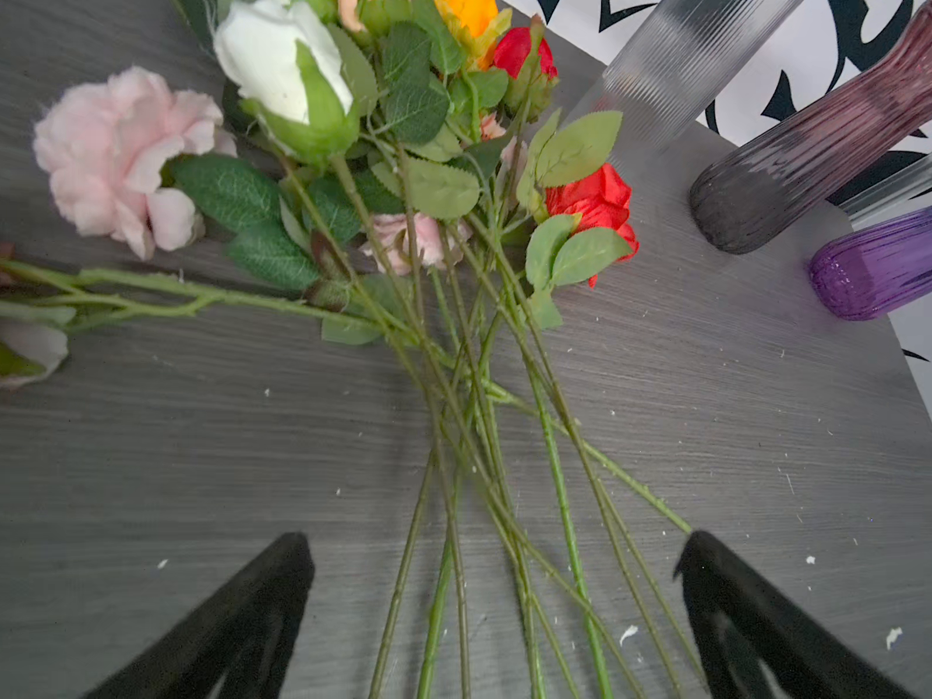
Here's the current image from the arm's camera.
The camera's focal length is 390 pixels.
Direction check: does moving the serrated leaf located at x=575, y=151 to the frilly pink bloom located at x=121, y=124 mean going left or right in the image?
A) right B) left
B) left

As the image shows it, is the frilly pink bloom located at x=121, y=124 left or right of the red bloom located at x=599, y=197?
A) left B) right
A) left

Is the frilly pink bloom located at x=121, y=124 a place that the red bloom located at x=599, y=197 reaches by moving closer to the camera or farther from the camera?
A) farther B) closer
B) closer

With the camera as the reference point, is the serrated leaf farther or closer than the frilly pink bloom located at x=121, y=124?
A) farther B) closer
A) farther

